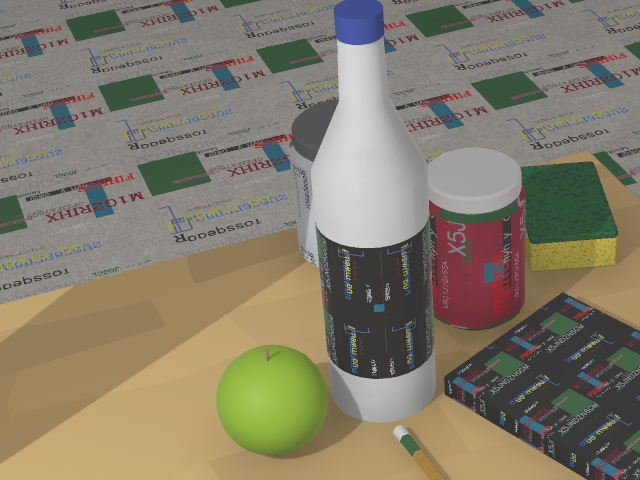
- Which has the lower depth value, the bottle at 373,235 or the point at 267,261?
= bottle at 373,235
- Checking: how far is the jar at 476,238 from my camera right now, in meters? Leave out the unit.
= 1.048
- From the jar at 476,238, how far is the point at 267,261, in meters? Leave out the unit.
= 0.216
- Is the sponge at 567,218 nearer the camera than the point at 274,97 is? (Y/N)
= Y
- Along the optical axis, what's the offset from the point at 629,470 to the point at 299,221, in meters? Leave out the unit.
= 0.223
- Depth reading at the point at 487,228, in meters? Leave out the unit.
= 1.044
